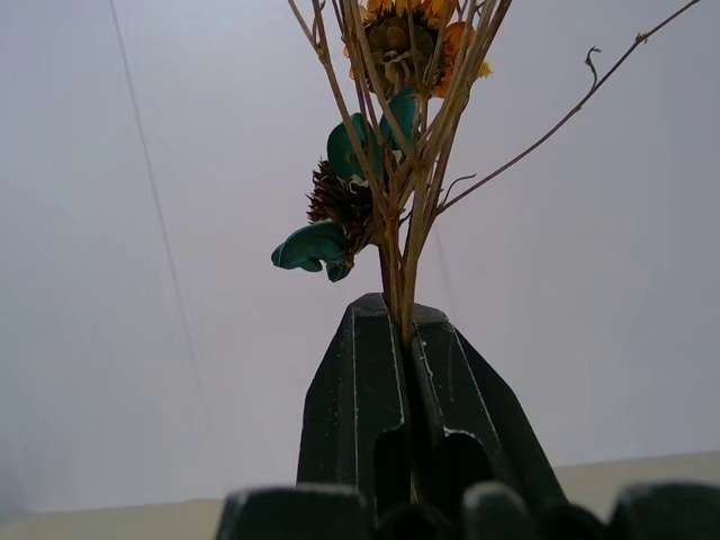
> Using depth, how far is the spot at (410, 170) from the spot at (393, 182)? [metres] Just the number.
0.004
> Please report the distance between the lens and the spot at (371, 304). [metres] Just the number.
0.086
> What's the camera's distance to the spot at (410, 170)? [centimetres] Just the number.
9.4
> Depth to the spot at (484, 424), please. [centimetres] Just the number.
6.2
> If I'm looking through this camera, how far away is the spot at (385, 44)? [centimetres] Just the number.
10.4
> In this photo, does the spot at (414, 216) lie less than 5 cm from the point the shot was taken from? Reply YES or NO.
NO
